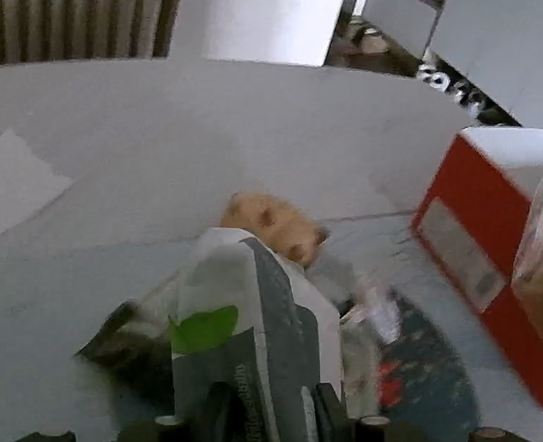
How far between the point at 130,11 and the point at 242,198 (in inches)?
38.04

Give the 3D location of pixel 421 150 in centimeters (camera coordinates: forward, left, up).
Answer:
(59.7, -17.5, 8.5)

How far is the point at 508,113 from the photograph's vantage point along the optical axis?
7.961 ft

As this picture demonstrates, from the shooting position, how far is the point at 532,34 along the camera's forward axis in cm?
210.5

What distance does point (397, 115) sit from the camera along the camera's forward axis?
0.650 m

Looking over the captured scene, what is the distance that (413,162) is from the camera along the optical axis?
1.867 feet

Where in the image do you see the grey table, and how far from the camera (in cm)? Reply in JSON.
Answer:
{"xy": [171, 117], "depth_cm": 52.0}

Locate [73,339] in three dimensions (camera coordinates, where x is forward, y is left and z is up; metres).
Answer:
(0.309, 0.125, -0.073)

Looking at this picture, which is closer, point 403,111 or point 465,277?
point 465,277

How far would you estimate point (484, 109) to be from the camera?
8.364 feet

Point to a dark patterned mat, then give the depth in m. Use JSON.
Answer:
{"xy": [425, 371], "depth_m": 0.354}

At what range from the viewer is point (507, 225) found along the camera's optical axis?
36.8 centimetres

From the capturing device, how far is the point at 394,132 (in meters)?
0.611

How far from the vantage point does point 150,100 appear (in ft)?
1.761

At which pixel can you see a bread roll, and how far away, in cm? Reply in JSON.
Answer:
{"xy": [270, 223], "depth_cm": 37.1}

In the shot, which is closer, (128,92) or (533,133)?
(533,133)

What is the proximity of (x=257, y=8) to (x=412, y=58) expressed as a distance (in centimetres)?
176.4

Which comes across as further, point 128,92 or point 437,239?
point 128,92

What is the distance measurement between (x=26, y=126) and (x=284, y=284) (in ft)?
1.350

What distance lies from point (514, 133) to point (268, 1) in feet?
3.485
